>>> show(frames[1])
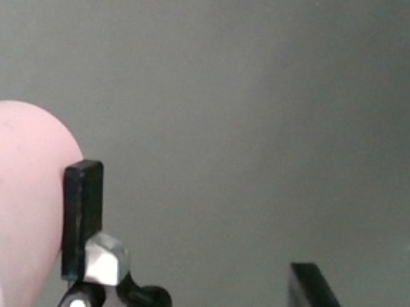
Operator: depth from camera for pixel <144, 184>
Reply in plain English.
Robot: Maybe 57.9 cm.
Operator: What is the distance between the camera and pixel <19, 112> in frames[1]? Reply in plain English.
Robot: 19.2 cm or so.
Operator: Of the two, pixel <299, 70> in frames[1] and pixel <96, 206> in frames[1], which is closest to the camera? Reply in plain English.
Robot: It's pixel <96, 206> in frames[1].
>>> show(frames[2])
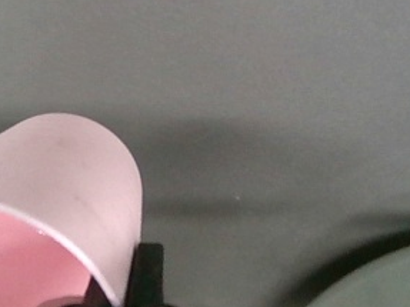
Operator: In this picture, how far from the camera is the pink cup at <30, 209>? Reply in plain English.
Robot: Somewhere near 12.8 cm.
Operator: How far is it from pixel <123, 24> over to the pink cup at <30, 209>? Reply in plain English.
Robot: Close to 14.1 cm.
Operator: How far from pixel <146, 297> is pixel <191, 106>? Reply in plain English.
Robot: About 13.9 cm, straight-line.
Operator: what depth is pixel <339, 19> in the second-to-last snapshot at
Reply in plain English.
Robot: I'd estimate 50.6 cm.
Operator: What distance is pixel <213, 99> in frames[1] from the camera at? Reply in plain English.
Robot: It's about 53.8 cm away.
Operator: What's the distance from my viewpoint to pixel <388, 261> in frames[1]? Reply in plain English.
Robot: Close to 62.9 cm.
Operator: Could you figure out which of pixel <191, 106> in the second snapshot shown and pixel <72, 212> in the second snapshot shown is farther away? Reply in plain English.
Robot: pixel <191, 106> in the second snapshot shown
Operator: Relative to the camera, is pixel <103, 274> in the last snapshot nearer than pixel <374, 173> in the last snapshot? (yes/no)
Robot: yes
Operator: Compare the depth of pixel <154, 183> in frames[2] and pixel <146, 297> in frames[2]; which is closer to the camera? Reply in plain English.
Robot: Pixel <146, 297> in frames[2] is in front.
